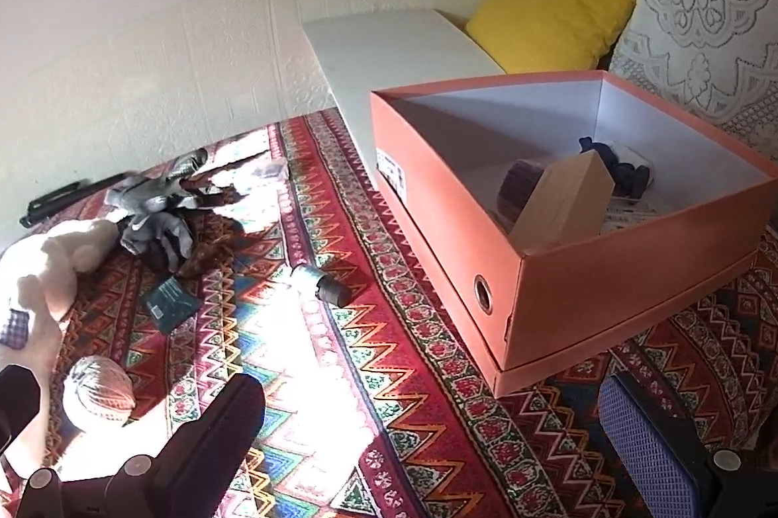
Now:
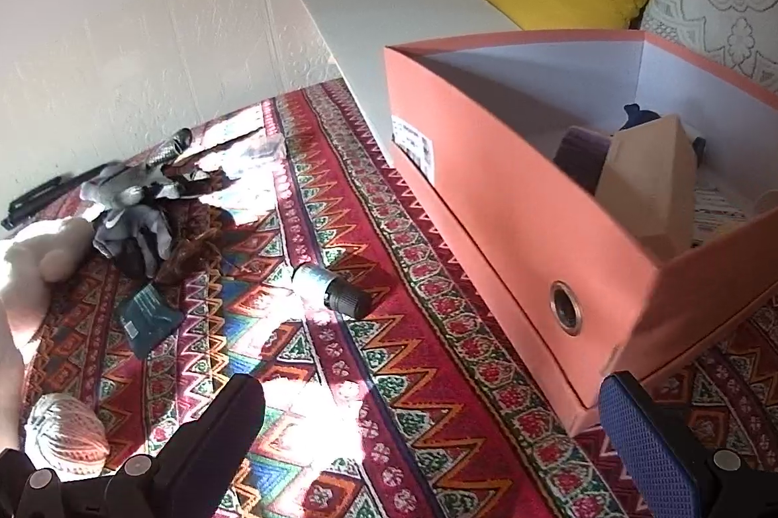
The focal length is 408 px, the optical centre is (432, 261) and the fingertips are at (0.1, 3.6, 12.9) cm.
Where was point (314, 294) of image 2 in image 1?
[308, 287]
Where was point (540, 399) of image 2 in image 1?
[475, 370]
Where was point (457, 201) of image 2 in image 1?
[420, 219]
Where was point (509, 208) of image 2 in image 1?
[449, 223]
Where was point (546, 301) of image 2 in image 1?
[473, 290]
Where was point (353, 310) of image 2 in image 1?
[337, 300]
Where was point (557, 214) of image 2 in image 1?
[474, 226]
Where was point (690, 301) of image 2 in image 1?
[571, 288]
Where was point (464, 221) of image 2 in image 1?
[425, 235]
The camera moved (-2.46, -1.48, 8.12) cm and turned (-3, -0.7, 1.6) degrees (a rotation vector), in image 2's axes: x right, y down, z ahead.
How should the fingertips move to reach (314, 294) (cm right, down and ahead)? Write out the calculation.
Match in image 1: (308, 287)
Lens distortion: small
Corrected for the turn = (308, 287) rotated by (3, 0.7, -1.6) degrees = (314, 269)
Shift in y = 269 − 294 = -25 px
Pixels from centre = 269 − 261 = 8 px
Depth = (focal length × move down − pixels from centre × move ahead) / shift = (408 × (-1.48) − 8 × 8.12) / (-25) = (-603.84 − 64.96) / (-25) = -668.8 / (-25) = 26.8 cm
Right of the camera ≈ -8.0 cm
Down from the camera ≈ 2.3 cm
Offset = (right, down, depth) − fingertips = (-8.0, 2.3, 26.8) − (0.1, 3.6, 12.9) = (-8.1, -1.3, 13.9) cm
Would closing now pinch that exact spot? no
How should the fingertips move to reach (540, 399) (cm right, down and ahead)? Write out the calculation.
Match in image 1: (475, 370)
Lens distortion: too large to triangulate
Estimated depth ≈ 21.3 cm
Right of the camera ≈ 6.0 cm
Down from the camera ≈ 7.8 cm
Offset = (right, down, depth) − fingertips = (6.0, 7.8, 21.3) − (0.1, 3.6, 12.9) = (5.9, 4.2, 8.4) cm
Would closing now pinch that exact spot? no
